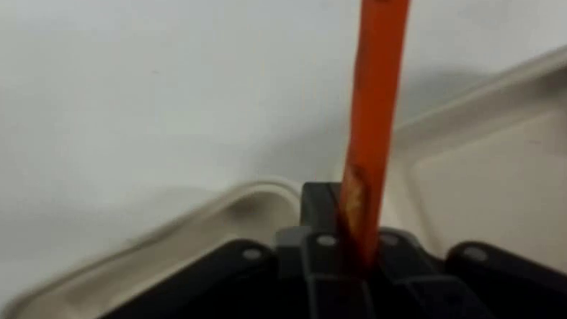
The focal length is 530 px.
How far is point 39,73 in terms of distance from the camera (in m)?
0.239

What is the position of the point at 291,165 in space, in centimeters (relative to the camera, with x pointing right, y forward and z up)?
(0.3, 26.4, -0.3)

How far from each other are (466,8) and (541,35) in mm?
38

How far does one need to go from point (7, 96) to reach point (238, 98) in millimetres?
111

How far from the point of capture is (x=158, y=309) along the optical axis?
98mm

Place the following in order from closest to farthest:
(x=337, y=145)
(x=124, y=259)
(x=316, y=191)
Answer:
(x=316, y=191) → (x=124, y=259) → (x=337, y=145)

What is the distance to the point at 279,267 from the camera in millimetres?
125

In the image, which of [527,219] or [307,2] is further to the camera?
[527,219]

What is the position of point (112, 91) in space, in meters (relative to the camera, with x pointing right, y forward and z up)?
(-0.081, 0.245, 0.033)

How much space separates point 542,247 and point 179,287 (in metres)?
0.227

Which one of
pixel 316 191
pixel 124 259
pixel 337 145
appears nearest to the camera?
pixel 316 191

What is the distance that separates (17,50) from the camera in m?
0.235

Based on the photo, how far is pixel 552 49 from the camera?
25.9 cm

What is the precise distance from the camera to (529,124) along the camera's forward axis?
258 millimetres

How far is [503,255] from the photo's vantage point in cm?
12.5

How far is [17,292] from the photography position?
274 millimetres

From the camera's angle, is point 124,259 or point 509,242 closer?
point 124,259

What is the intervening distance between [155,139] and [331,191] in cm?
12.2

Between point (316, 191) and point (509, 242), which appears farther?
point (509, 242)

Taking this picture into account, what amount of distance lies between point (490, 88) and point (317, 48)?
79mm

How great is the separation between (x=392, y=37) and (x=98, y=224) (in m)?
0.205

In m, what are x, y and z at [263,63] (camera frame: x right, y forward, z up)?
(-0.010, 0.247, 0.045)

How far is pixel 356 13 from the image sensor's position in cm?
24.5
